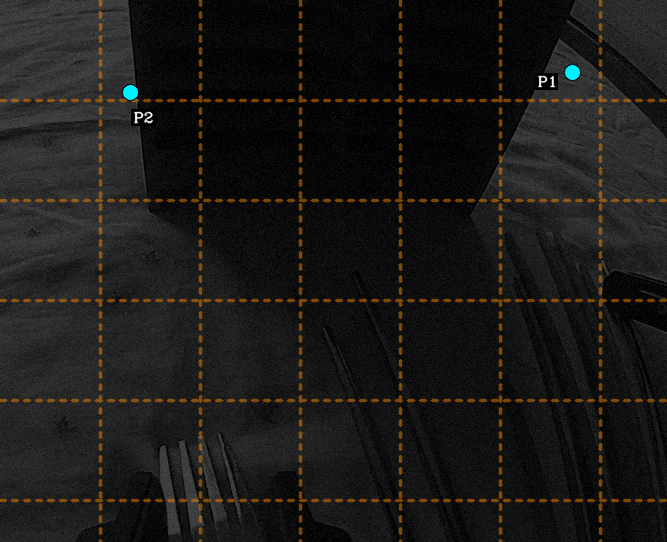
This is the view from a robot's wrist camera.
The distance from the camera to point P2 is 227 millimetres.
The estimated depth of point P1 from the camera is 430 millimetres.
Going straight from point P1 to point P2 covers 409 millimetres.
